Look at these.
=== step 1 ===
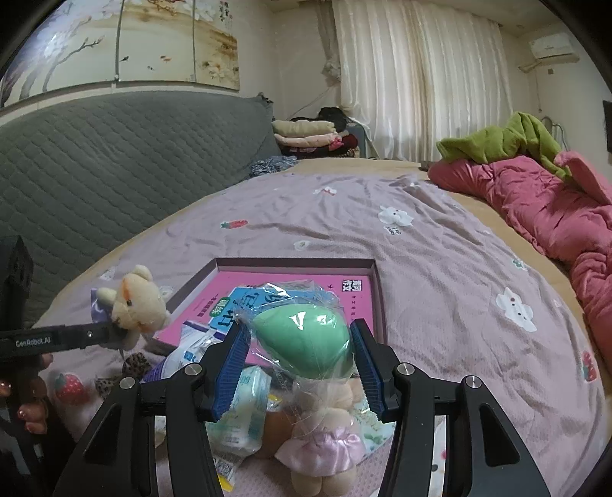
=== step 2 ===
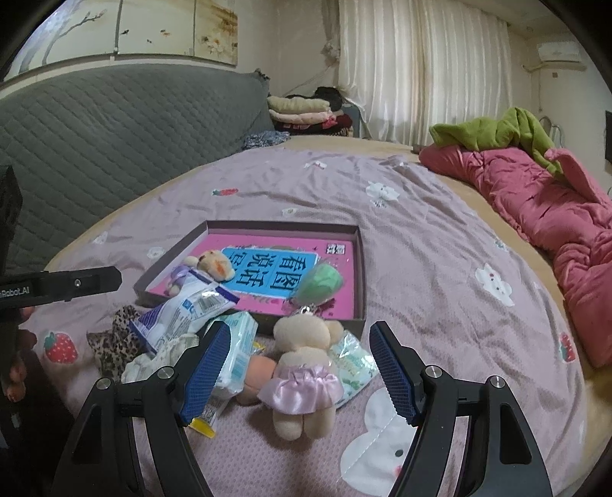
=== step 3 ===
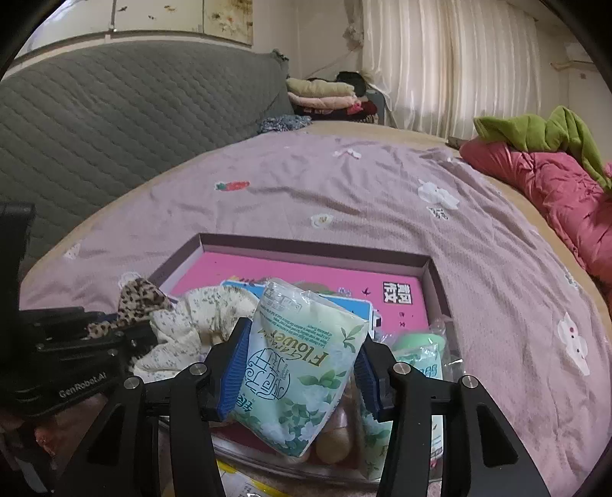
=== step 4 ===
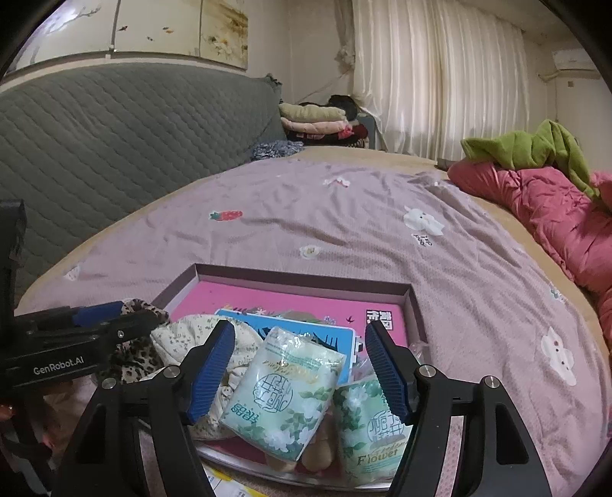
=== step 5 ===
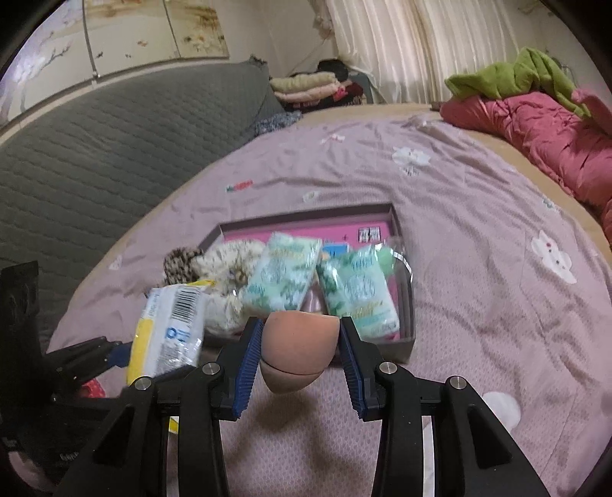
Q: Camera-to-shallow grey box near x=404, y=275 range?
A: 0.21 m
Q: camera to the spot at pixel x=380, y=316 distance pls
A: 0.17 m
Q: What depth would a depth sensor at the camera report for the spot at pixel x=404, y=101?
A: 1.99 m
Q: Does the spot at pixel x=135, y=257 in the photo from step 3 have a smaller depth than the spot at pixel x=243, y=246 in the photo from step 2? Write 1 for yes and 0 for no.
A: 1
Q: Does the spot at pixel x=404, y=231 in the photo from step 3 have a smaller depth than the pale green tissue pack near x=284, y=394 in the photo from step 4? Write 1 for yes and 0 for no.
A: 0
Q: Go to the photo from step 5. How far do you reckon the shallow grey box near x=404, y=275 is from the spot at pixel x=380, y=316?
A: 0.06 m
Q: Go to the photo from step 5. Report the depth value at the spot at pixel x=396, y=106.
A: 1.14 m
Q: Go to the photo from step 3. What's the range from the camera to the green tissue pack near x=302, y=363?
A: 0.09 m
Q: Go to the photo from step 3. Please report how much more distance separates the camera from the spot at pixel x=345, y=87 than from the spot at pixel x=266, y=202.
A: 0.96 m
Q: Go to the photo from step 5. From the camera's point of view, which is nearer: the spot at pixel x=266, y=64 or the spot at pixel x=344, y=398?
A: the spot at pixel x=344, y=398
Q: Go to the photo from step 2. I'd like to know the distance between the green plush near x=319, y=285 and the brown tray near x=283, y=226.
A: 0.20 m
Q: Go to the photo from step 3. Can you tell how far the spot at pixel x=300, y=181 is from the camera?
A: 0.46 m
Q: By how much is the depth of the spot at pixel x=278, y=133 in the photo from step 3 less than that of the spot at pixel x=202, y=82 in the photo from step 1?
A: 0.20 m
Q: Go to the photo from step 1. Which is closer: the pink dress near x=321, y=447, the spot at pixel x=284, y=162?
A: the pink dress near x=321, y=447
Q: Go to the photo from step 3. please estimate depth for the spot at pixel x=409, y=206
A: 0.38 m
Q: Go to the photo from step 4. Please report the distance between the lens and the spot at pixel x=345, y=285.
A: 0.29 m
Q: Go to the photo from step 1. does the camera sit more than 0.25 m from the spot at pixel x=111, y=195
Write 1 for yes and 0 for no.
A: 1
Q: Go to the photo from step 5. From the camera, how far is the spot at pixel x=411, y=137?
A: 0.57 m
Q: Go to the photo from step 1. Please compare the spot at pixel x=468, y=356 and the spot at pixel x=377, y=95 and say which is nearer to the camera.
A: the spot at pixel x=468, y=356
